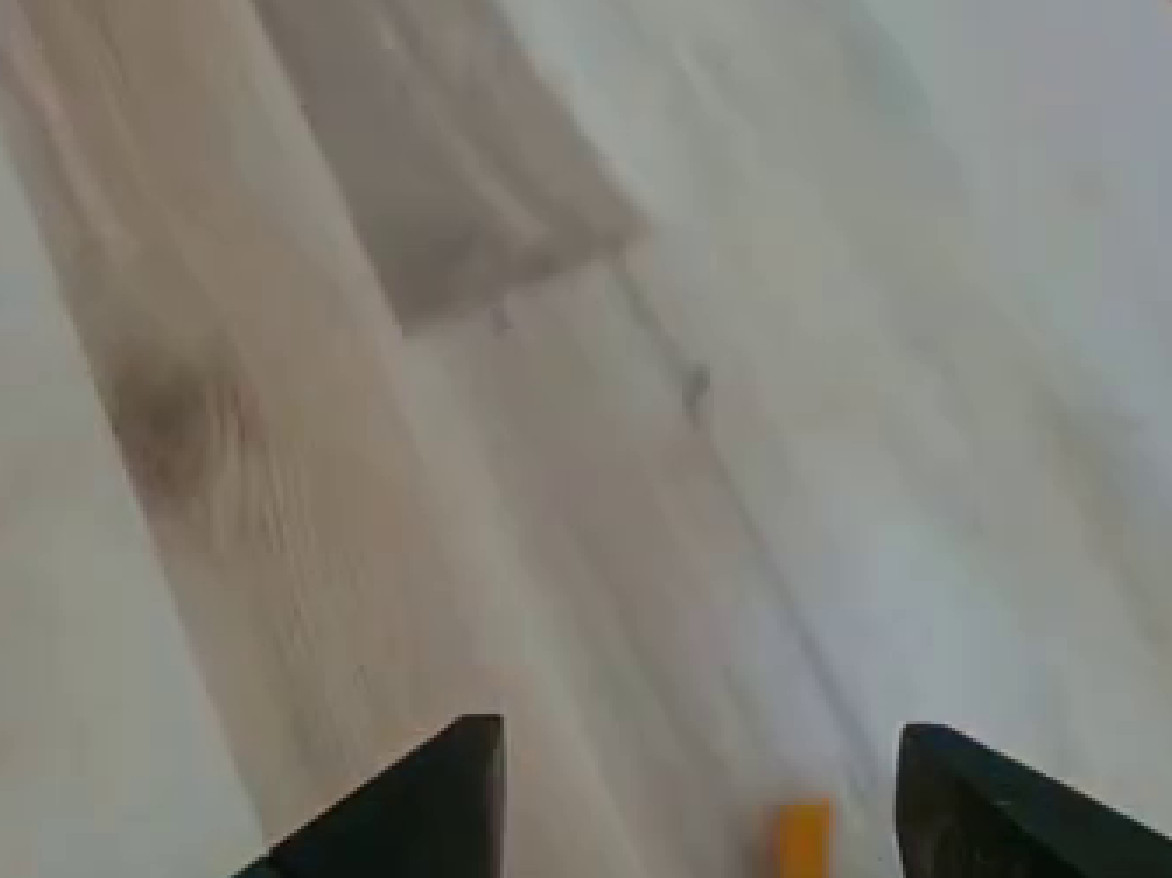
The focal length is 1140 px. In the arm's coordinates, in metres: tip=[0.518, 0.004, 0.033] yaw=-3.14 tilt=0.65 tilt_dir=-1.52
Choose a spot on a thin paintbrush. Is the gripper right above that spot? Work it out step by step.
Thin paintbrush: pixel (802, 827)
Spot straight below the gripper: (693, 808)
Error right in the picture ≈ 0.014 m
Error up in the picture ≈ -0.003 m
Picture right, in the arm's axes = (cos(yaw), sin(yaw)) = (cos(-3.14), sin(-3.14)) = (-1.000, -0.002)
Picture up, in the arm's axes = (-sin(yaw), cos(yaw)) = (0.002, -1.000)
Move = error right × picture right + error up × picture up = 0.014 × (-1.000, -0.002) + (-0.003) × (0.002, -1.000) = (-0.014, 0.003) m
Goal = tip + move = (0.518, 0.004) + (-0.014, 0.003) = (0.504, 0.007) m
Distance to move = √((-0.014)² + 0.003²) = 0.014 m
Lined up (within 0.02 m)? 0.014 < 0.02, so yes
